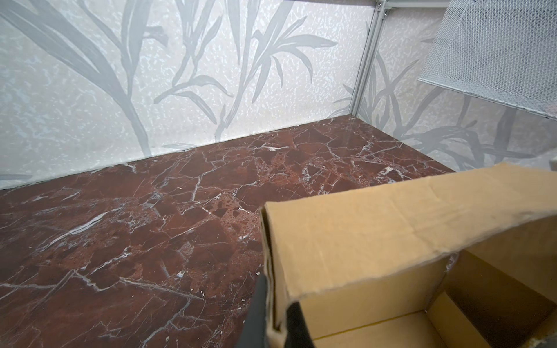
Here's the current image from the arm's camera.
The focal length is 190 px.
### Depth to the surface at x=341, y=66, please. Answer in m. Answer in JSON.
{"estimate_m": 0.749}

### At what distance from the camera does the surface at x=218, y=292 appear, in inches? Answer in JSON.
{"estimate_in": 11.7}

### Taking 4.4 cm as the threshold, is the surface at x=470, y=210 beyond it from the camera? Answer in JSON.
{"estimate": true}

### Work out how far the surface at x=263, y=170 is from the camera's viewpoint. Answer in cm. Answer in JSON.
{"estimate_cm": 52.7}

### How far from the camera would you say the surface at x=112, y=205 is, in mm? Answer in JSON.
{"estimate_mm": 412}

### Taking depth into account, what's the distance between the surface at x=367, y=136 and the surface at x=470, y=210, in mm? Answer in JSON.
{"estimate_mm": 671}

